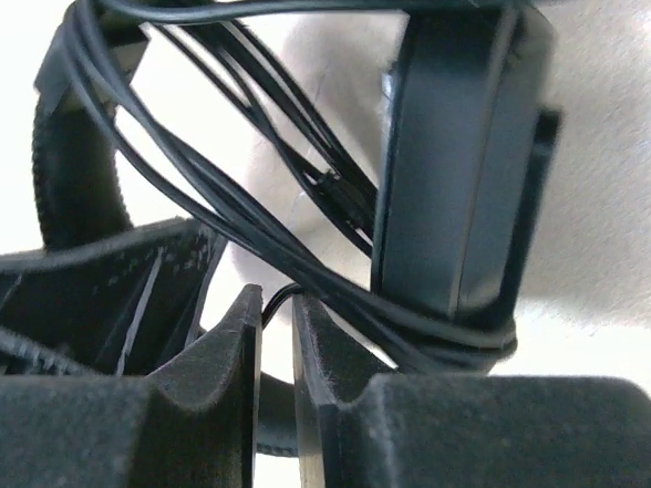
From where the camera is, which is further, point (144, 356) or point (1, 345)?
point (144, 356)

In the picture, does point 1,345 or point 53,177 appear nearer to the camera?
point 1,345

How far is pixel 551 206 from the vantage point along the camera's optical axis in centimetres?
14.8

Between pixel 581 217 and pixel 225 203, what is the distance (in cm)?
10.3

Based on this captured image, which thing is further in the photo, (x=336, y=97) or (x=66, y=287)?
(x=336, y=97)

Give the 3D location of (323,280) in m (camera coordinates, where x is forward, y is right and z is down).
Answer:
(0.127, -0.001, 0.010)

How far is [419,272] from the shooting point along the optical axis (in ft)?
0.38

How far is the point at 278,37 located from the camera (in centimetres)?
17.8

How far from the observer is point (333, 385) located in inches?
2.90

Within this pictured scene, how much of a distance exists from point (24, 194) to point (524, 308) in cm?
32.7

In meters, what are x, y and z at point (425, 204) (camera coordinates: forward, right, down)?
(0.111, 0.022, -0.009)

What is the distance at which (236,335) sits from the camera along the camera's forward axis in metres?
0.10

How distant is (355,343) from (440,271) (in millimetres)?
30

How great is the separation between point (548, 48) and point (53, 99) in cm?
13.3

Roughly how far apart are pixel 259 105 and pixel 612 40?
10.7cm

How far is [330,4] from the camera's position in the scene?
0.12 metres

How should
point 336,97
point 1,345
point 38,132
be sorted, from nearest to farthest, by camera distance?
point 1,345
point 38,132
point 336,97

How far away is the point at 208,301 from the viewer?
0.809ft

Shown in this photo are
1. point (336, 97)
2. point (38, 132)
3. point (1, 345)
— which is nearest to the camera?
point (1, 345)

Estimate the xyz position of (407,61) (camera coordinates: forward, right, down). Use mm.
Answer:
(104, 17, -39)

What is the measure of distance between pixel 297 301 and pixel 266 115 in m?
0.08

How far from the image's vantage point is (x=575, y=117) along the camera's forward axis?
13.8 centimetres

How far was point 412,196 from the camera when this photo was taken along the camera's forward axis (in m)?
0.11
